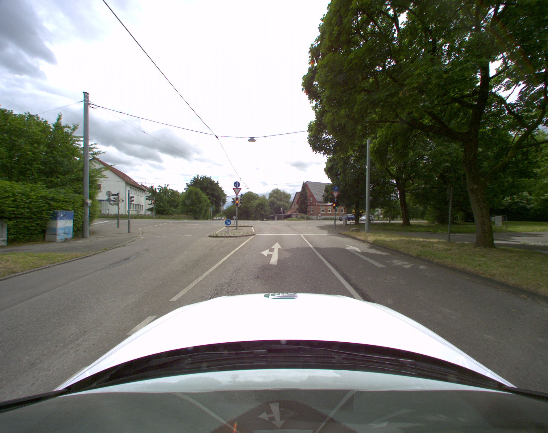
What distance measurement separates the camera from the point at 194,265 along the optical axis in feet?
20.1

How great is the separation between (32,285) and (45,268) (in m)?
1.91

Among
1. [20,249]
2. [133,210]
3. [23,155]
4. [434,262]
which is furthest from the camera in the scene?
[133,210]

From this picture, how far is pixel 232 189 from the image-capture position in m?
18.7

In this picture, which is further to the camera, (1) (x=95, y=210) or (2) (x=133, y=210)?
(2) (x=133, y=210)

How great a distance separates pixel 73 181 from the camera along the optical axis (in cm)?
1386

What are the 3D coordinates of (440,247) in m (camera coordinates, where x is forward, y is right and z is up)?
(8.45, 6.72, -1.31)

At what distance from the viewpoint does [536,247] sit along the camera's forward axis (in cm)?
871

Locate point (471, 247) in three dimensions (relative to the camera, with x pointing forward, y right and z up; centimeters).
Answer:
(790, 746, -122)

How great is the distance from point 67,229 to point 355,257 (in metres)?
15.1

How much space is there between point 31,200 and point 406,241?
1831cm

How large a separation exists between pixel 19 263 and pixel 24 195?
6.36 m

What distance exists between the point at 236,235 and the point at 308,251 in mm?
6378

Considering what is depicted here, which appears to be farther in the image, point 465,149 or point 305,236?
point 305,236

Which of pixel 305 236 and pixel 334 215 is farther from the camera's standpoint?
pixel 334 215

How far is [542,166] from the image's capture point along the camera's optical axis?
12.1 metres

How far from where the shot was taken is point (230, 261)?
6504 millimetres

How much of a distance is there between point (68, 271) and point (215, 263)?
3.82 m

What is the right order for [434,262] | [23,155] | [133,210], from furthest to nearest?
[133,210]
[23,155]
[434,262]

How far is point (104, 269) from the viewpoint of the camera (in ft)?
19.1

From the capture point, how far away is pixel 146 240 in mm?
12013

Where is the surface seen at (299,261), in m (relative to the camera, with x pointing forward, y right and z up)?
(6.64, 0.70, -1.48)

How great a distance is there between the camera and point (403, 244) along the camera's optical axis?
375 inches
